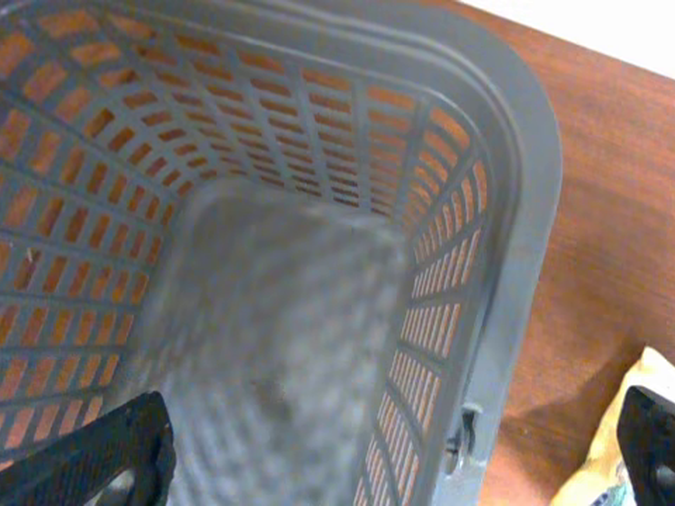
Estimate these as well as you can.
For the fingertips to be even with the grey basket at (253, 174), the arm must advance 338 mm.
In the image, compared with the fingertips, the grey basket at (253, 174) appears higher.
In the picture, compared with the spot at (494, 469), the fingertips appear higher.
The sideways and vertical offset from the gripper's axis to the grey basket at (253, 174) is 133 mm left and 47 mm down.
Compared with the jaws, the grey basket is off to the left.
